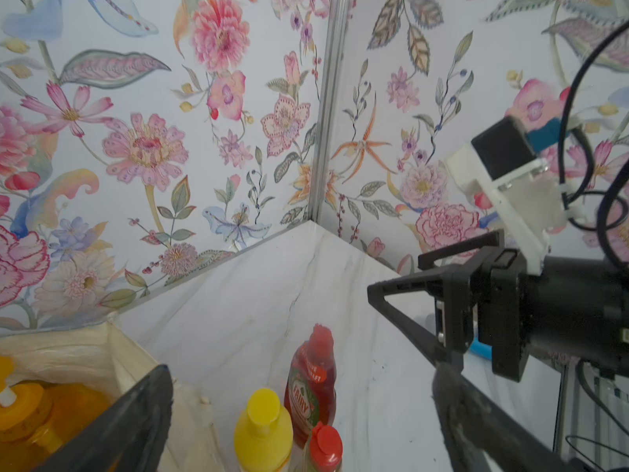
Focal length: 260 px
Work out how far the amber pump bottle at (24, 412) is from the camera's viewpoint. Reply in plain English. Around 20.4 cm.
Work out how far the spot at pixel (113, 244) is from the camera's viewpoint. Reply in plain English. Around 51.8 cm.
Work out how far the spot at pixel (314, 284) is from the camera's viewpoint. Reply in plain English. Around 67.0 cm.
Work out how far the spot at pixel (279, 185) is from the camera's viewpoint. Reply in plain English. Around 79.8 cm.
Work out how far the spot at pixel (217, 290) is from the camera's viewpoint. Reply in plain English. Around 61.9 cm.
